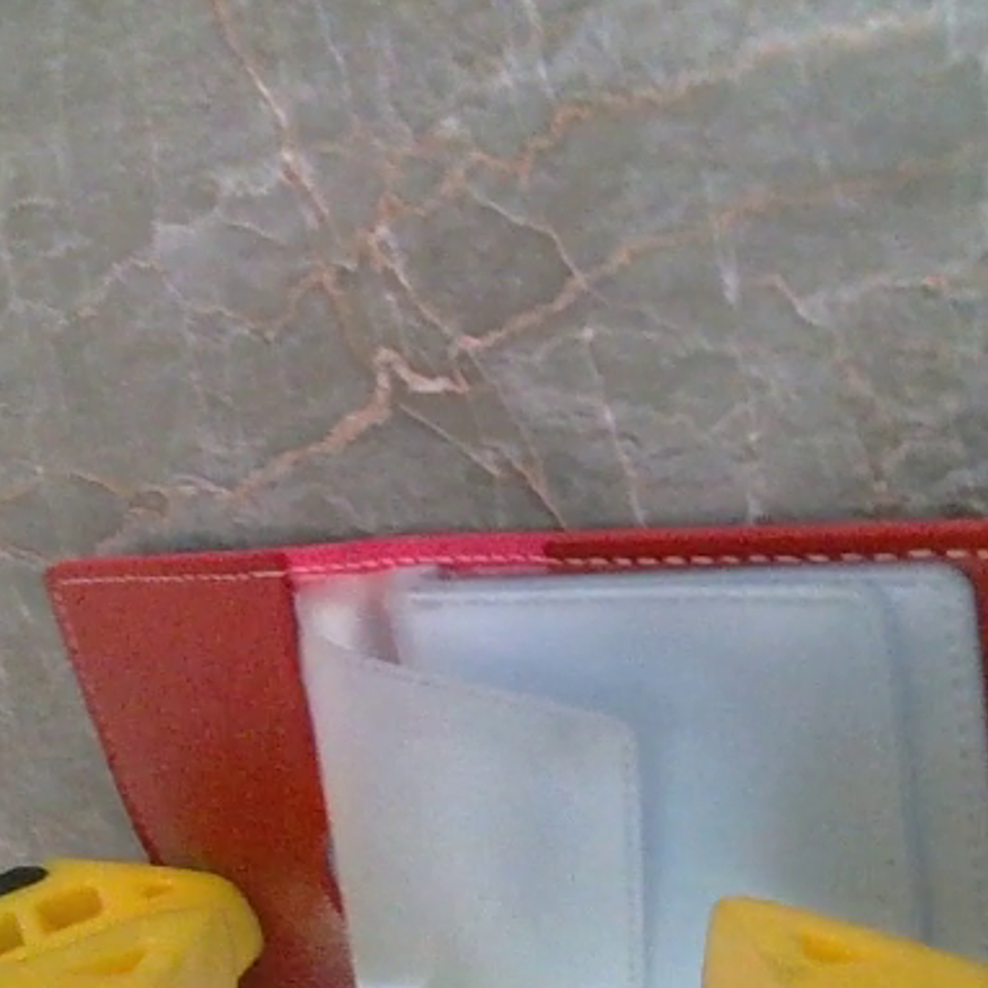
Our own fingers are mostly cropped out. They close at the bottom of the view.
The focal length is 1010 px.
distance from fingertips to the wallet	3.1 cm.
